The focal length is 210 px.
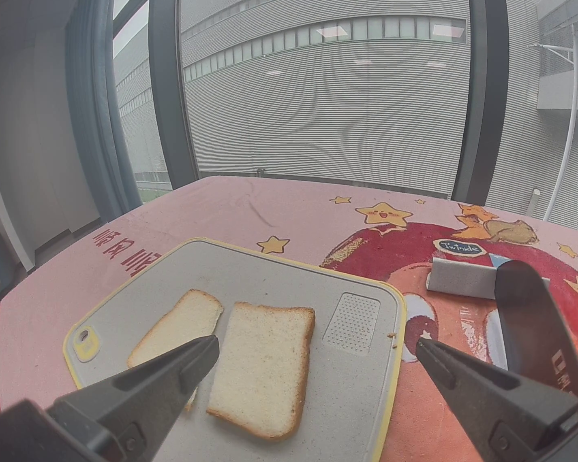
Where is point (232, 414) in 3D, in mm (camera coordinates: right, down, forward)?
(-31, 90, 83)

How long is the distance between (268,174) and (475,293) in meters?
1.006

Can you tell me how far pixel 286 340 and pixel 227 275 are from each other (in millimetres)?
98

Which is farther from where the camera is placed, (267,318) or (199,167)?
(199,167)

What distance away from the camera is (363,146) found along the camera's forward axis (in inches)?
29.40

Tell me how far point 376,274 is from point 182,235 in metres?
0.255

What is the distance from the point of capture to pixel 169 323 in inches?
5.32

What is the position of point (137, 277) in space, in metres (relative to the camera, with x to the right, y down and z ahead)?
(-0.166, 0.049, 0.204)

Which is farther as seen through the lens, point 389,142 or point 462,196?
point 389,142

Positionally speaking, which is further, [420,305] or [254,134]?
[254,134]

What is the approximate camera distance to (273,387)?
94mm

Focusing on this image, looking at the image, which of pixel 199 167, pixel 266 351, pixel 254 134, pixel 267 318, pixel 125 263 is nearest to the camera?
pixel 266 351

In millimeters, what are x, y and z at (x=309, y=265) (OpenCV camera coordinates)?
(19, 33, 198)

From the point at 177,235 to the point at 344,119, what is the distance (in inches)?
28.28

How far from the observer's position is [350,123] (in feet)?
2.395

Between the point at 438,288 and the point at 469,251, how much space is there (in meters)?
0.095

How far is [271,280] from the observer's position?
0.608ft

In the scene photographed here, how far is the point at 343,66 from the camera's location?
635mm

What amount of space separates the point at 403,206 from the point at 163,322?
33.8 cm

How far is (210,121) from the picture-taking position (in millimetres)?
1073

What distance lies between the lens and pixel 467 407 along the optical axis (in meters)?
0.043

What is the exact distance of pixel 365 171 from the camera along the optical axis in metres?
0.787

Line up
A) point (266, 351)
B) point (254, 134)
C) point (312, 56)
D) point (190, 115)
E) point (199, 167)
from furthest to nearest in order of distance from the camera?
point (199, 167)
point (190, 115)
point (254, 134)
point (312, 56)
point (266, 351)
